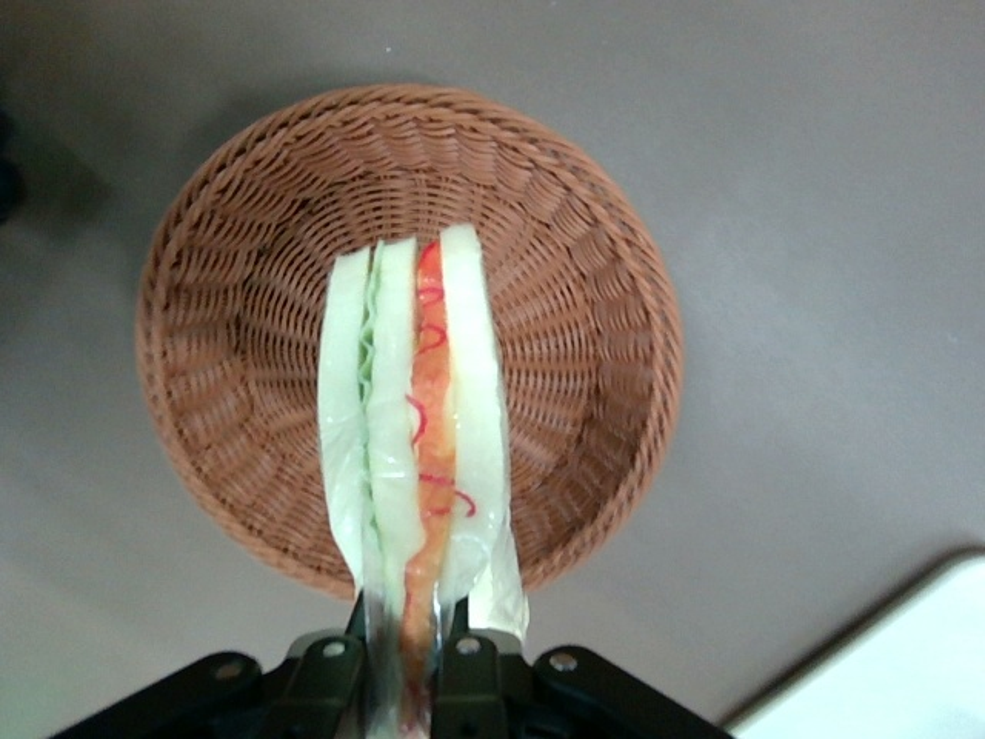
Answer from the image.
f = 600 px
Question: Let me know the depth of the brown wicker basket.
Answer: 13.5 in.

